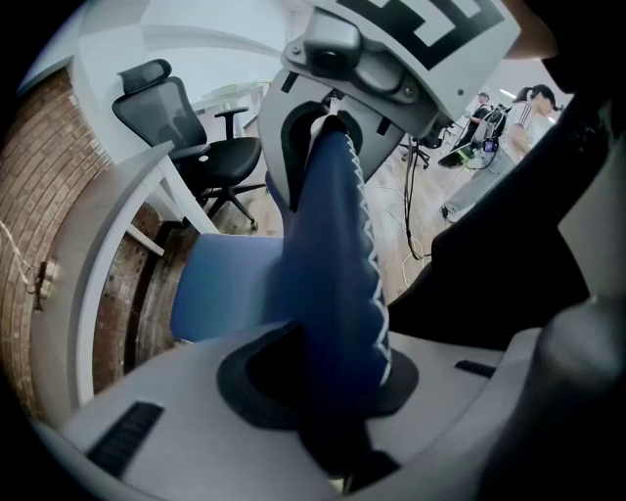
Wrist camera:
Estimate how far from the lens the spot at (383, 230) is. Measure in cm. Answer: Close to 107.4cm.
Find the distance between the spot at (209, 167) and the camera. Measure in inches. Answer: It's about 25.5in away.
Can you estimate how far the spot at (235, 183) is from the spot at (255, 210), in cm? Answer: It comes to 43.5cm.
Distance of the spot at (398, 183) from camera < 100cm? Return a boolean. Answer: False
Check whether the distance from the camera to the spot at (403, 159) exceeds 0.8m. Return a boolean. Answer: True
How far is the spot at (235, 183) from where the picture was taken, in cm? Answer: It's about 65.3cm away.
